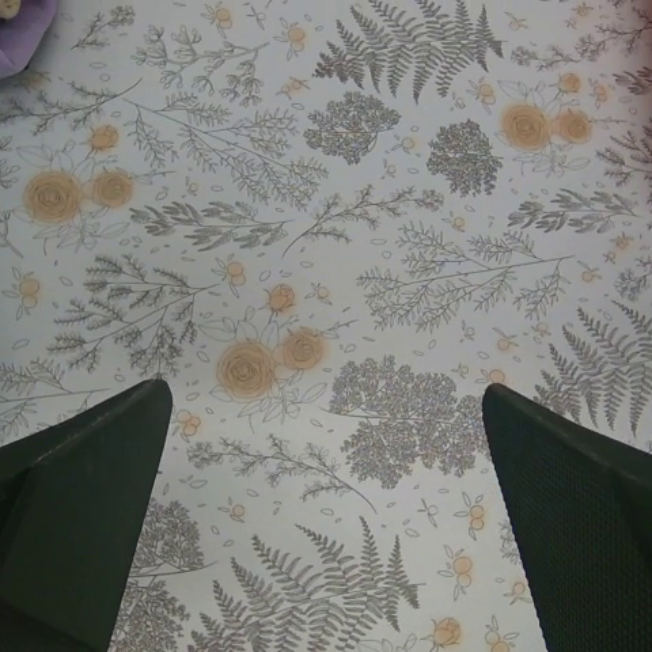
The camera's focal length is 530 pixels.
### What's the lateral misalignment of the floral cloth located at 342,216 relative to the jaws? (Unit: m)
Right 0.011 m

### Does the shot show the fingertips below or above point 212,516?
Above

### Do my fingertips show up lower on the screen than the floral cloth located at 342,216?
Yes

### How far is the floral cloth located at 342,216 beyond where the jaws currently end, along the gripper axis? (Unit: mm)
233 mm

